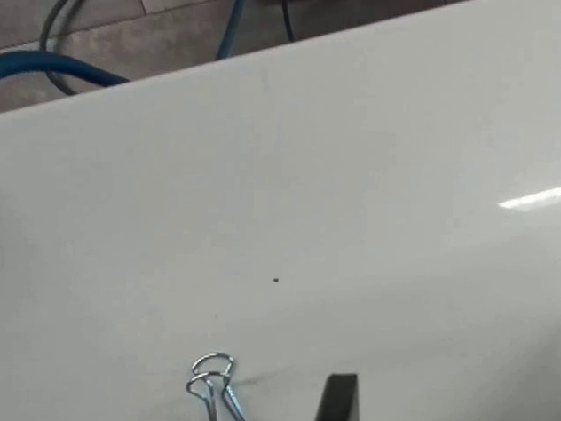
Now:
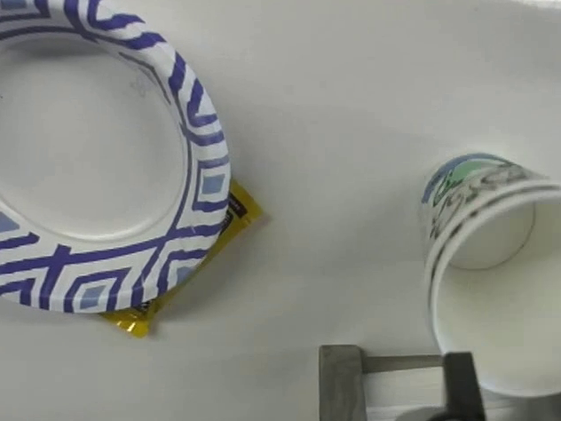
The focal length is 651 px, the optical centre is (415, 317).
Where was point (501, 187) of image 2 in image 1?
moved
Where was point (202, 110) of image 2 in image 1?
out of view
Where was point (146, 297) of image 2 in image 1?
out of view
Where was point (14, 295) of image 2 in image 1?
out of view
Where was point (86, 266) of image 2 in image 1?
out of view
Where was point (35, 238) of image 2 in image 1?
out of view
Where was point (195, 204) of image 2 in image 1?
out of view
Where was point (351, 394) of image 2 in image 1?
out of view
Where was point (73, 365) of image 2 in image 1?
out of view
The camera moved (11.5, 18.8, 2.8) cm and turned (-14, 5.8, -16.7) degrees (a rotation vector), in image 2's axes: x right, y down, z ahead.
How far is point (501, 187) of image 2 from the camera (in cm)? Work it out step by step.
Match in image 1: it moved, so can't triangulate
Depth by eye ~ 25.3 cm
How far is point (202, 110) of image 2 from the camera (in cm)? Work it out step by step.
Match in image 1: out of view, so can't triangulate
Depth by eye ~ 28.8 cm
